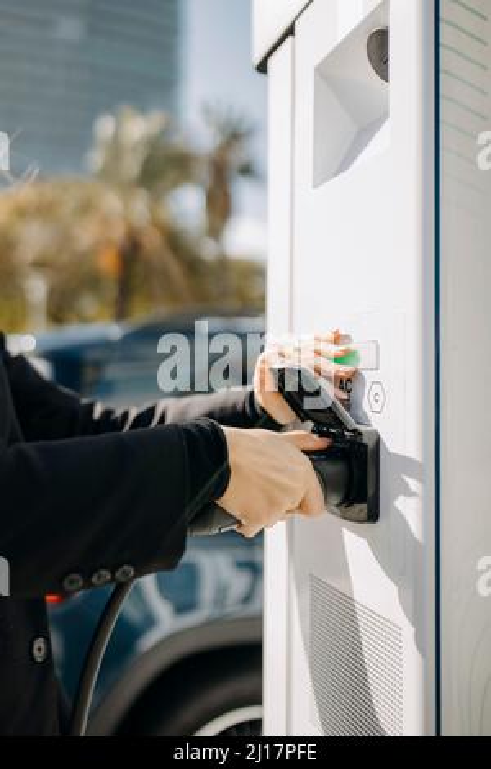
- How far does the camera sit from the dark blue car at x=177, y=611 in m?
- ~4.68 metres
